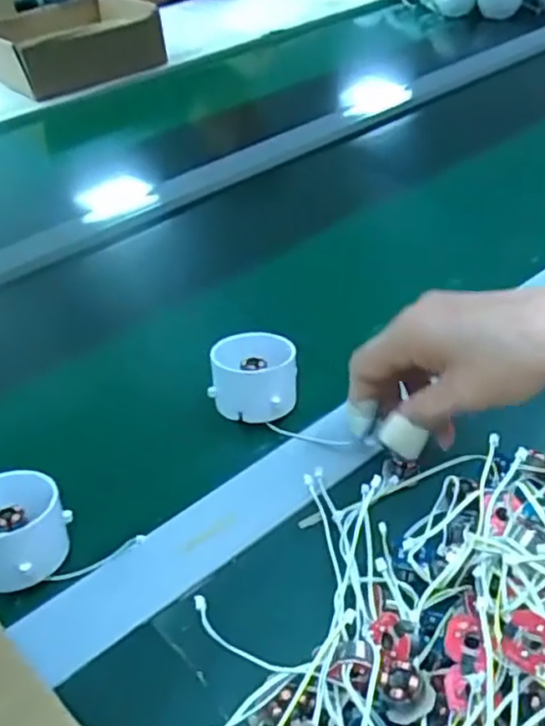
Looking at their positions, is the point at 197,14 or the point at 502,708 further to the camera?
the point at 197,14

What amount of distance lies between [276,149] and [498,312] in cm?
45.9

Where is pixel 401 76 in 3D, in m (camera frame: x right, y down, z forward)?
(0.242, -0.536, 1.242)

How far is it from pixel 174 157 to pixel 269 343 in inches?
36.29

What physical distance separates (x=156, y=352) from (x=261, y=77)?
621 mm

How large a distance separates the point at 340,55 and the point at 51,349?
807 millimetres

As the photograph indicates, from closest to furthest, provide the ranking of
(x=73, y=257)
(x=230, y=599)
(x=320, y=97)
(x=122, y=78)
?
1. (x=230, y=599)
2. (x=73, y=257)
3. (x=122, y=78)
4. (x=320, y=97)

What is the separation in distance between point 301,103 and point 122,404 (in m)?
0.708

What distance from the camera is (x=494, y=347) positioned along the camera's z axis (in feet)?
0.943

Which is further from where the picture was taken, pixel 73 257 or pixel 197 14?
pixel 197 14

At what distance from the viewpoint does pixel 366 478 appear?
34.8 centimetres

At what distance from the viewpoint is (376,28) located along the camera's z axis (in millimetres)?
1196

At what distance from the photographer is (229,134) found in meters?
1.208

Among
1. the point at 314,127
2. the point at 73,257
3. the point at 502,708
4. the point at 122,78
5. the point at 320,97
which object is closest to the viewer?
the point at 502,708

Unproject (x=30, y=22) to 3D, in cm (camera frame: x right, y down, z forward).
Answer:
(-36.2, -51.1, 100.7)

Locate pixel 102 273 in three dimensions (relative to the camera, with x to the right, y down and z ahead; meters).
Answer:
(-0.165, -0.086, 0.649)

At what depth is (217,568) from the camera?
322mm

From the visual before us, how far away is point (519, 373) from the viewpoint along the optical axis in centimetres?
28.4

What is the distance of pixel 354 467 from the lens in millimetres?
354

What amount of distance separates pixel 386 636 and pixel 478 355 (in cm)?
12.4

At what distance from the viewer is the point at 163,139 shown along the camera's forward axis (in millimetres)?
1187

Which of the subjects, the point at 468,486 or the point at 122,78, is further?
the point at 122,78

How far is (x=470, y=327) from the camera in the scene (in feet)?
0.965
